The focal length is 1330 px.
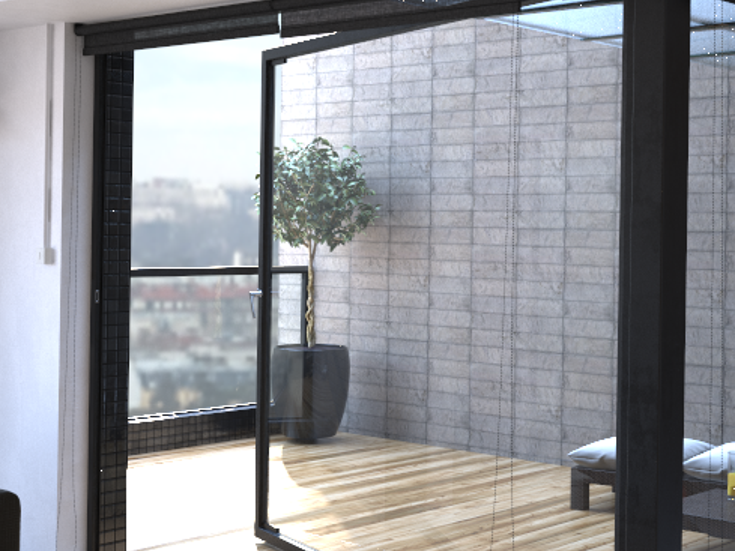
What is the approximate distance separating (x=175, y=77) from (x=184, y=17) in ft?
129

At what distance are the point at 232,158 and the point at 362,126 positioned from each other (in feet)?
128

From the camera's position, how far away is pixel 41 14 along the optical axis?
195 inches

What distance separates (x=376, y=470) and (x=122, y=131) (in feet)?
5.52

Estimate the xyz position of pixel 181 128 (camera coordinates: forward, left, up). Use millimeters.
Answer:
(43349, 5887, 4714)

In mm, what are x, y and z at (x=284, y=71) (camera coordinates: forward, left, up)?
(5516, 335, 839)

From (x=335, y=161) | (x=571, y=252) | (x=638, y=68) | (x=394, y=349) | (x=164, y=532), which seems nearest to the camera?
(x=638, y=68)

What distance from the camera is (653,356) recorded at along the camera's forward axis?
136 inches

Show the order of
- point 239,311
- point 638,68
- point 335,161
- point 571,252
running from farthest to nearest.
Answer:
point 239,311
point 335,161
point 571,252
point 638,68

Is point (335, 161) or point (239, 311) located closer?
point (335, 161)

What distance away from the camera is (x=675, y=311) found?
3484 millimetres

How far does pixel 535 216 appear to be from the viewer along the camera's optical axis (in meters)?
3.96

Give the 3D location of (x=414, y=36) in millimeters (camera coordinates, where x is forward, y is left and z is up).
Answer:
(4596, -161, 826)

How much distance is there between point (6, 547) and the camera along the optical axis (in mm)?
3693

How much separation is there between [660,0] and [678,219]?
1.91 feet

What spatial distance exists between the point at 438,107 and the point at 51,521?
220 centimetres

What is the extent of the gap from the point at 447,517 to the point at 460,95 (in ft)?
4.56

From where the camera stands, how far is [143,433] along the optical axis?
7925mm

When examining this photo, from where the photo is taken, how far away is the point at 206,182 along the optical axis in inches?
1714

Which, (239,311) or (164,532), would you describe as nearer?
(164,532)

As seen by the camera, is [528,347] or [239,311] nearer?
[528,347]

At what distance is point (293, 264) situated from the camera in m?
5.45

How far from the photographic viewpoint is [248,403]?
8.61 metres
